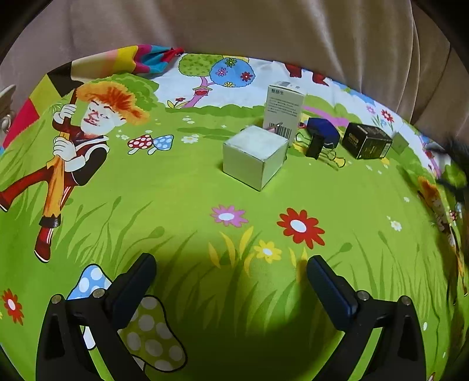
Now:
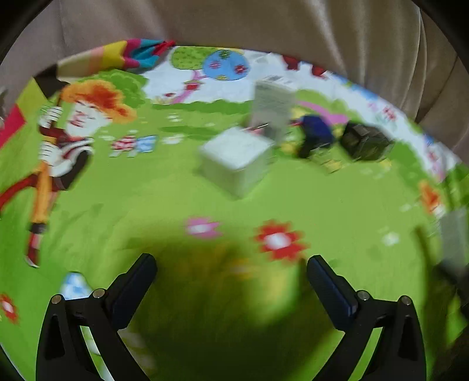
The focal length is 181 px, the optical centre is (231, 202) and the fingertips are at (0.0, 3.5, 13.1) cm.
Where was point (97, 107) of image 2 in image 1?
[111, 108]
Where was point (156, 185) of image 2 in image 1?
[177, 179]
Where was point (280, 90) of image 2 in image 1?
[291, 94]
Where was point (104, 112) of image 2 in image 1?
[118, 113]
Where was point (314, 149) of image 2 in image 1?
[320, 149]
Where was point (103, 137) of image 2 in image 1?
[117, 136]
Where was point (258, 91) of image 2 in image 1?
[270, 95]
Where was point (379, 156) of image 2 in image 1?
[379, 155]
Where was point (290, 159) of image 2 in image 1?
[299, 157]
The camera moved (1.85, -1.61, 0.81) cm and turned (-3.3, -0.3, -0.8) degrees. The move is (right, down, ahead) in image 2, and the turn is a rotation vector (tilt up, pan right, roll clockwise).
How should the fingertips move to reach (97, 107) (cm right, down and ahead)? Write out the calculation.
In image 1: (111, 108)
Lens distortion: too large to triangulate
Depth ~ 17.8 cm
Right of the camera ~ -19.0 cm
Down from the camera ~ -13.5 cm
Offset = (right, down, depth) - fingertips = (-19.0, -13.5, 17.8) - (0.0, 3.5, 13.1) = (-19.0, -17.0, 4.7) cm
Between the fingers? no
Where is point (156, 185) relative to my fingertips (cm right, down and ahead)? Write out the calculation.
In image 1: (177, 179)
Lens distortion: too large to triangulate
Depth ~ 14.8 cm
Right of the camera ~ -6.5 cm
Down from the camera ~ -1.5 cm
Offset = (right, down, depth) - fingertips = (-6.5, -1.5, 14.8) - (0.0, 3.5, 13.1) = (-6.5, -5.0, 1.7) cm
Between the fingers? no
